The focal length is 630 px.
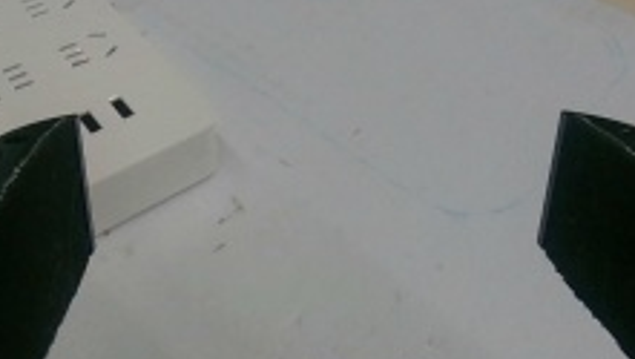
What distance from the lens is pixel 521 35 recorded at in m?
0.349

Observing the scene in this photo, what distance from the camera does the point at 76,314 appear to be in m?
0.216

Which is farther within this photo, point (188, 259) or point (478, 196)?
point (478, 196)

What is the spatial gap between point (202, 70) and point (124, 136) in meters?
0.084

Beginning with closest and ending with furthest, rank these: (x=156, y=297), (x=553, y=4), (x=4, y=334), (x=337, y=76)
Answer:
(x=4, y=334) < (x=156, y=297) < (x=337, y=76) < (x=553, y=4)

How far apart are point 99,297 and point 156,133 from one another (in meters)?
0.065

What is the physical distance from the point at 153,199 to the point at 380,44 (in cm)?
15.4

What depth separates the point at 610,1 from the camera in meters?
0.393

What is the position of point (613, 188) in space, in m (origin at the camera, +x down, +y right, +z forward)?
(0.001, 0.044, 0.097)

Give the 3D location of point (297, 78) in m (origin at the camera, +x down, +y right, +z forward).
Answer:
(-0.049, -0.011, 0.309)

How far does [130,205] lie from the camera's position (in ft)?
0.778

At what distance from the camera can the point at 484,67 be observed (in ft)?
1.081

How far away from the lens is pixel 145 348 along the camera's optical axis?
0.691ft

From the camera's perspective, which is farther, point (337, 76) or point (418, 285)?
point (337, 76)

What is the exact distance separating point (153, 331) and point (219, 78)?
13.6cm

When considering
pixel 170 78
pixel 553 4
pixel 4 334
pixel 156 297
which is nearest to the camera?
pixel 4 334

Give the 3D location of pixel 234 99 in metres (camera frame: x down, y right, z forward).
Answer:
(-0.038, -0.040, 0.295)

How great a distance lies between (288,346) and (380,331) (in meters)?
0.034

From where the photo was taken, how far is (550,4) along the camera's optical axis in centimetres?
37.2

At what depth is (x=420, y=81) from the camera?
317mm

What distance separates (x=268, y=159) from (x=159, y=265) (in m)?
0.070

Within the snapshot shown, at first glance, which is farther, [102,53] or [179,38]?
[179,38]

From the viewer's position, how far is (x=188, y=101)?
24.8 centimetres
